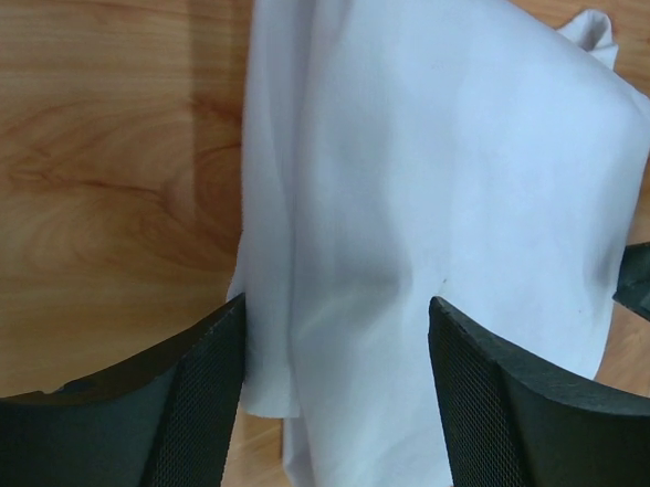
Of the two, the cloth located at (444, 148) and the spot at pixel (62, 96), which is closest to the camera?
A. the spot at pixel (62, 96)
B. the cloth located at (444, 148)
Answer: A.
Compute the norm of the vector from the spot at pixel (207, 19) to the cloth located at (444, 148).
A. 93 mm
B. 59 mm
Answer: A.
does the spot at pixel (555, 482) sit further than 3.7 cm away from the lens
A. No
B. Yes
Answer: B.
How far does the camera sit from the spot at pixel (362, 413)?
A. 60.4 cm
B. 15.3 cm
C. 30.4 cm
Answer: B.
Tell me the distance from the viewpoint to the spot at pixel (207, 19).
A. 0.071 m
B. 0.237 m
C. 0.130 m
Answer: C.
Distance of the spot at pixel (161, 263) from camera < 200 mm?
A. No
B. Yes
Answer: B.
